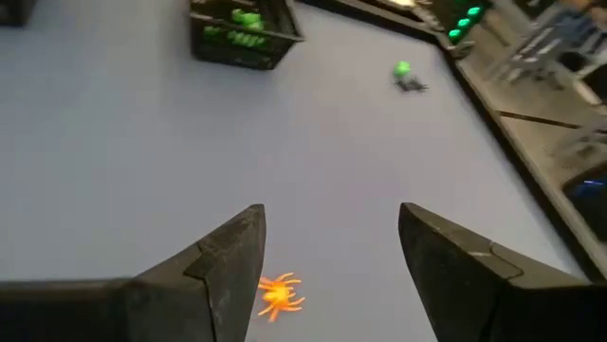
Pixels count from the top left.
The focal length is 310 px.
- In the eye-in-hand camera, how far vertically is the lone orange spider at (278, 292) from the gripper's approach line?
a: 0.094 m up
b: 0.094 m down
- b
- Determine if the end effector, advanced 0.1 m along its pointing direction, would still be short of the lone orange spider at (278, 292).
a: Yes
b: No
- b
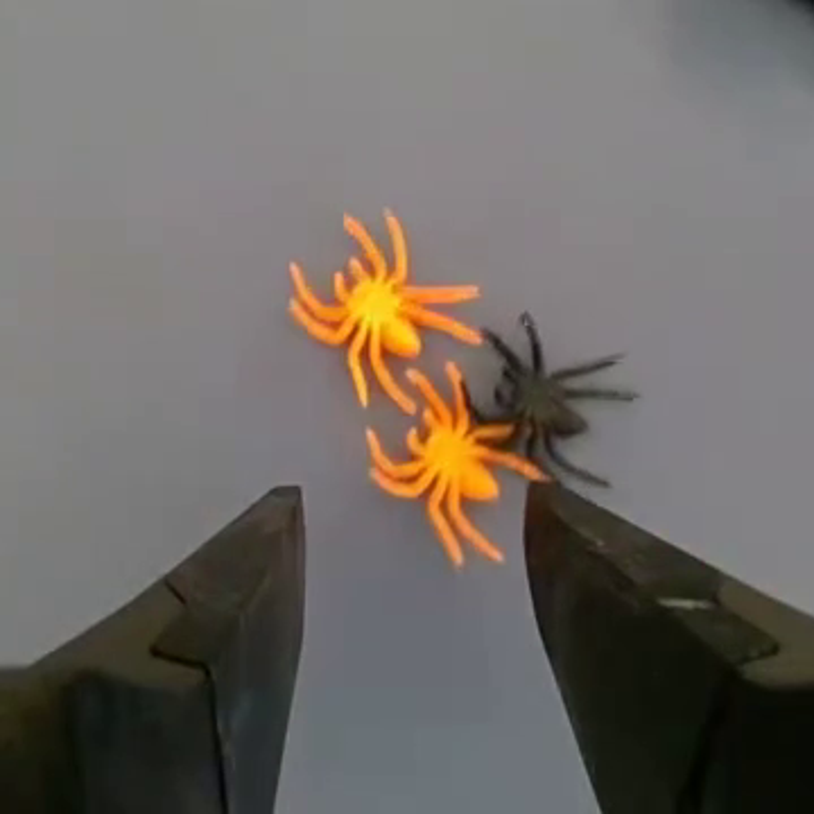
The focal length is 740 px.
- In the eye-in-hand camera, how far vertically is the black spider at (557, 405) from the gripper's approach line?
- 0.005 m up
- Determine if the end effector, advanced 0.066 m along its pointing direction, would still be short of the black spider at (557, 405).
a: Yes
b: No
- b
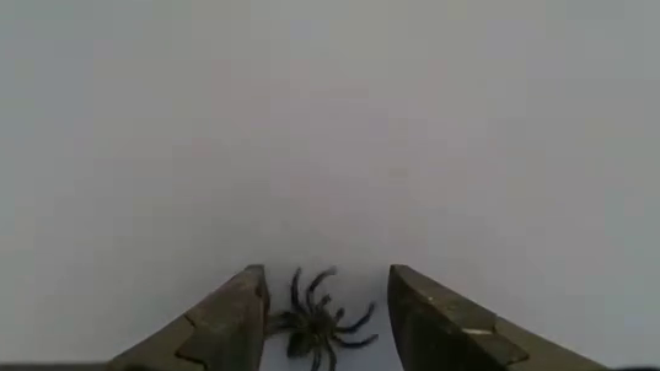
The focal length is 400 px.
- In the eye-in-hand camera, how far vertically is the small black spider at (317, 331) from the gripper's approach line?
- 0.007 m down
